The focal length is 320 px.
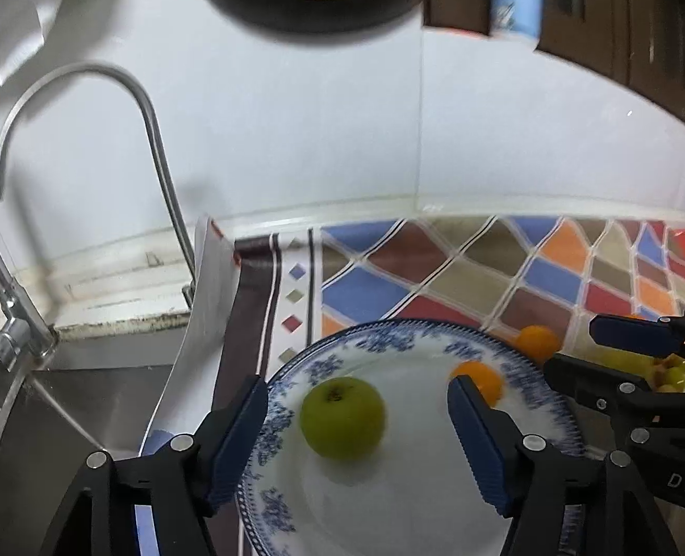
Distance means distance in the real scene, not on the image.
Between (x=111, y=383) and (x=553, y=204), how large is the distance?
22.32 inches

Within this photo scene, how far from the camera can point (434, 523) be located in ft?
0.434

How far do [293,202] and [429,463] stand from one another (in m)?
0.276

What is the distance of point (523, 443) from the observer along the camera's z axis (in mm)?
68

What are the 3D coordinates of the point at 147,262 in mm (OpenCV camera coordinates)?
(-231, -22, 330)

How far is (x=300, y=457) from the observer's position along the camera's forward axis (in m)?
0.172

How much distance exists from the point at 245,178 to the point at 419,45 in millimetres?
220

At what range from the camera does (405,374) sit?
8.70 inches

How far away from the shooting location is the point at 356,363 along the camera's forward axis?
228 mm

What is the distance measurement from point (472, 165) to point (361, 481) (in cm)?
32.9

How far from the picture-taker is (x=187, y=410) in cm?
20.2

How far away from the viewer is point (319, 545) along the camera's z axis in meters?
0.125

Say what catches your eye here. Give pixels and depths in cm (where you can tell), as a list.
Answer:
- white tiled wall (308, 150): 30.2 cm
- green apple (342, 417): 15.4 cm
- curved tap (152, 126): 17.8 cm
- orange (481, 378)
- steel sink (48, 412)

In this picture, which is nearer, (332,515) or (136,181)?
(332,515)

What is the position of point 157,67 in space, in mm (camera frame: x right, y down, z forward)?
(-180, -206, 222)

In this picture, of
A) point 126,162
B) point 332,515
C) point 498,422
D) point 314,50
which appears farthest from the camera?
point 126,162

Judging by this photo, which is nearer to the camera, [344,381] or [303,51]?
[344,381]

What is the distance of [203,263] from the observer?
244mm
